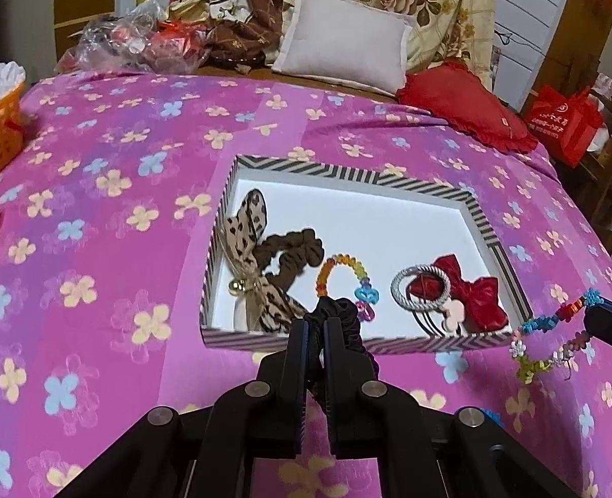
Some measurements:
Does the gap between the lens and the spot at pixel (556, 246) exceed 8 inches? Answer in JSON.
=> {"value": true}
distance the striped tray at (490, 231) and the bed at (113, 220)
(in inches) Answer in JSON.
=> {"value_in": 18.0}
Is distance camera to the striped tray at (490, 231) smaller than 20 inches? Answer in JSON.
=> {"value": true}
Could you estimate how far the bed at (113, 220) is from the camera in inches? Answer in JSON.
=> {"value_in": 12.0}
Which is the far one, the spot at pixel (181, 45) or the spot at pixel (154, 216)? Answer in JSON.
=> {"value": "spot at pixel (181, 45)"}
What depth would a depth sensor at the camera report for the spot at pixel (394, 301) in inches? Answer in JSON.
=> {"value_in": 11.7}
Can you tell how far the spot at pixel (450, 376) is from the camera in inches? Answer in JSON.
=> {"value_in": 9.8}
